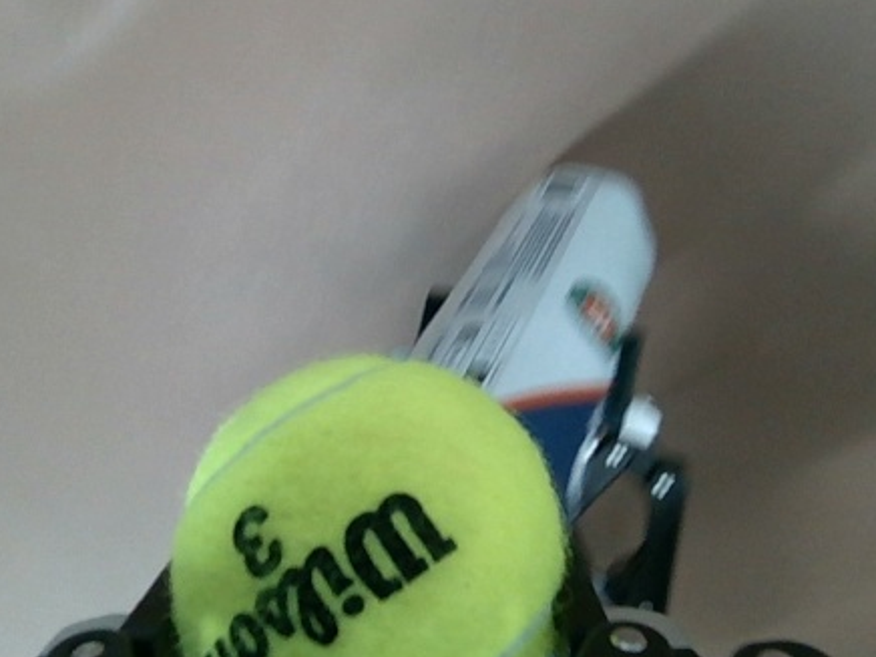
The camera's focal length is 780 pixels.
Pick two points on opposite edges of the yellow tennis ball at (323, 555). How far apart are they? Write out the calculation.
True span ≈ 6.3 cm
Opposite edges: (173, 555), (565, 555)
Span in the image = 565 - 173 = 392 px
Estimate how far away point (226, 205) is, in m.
0.450
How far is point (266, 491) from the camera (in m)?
0.120
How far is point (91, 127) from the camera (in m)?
0.453
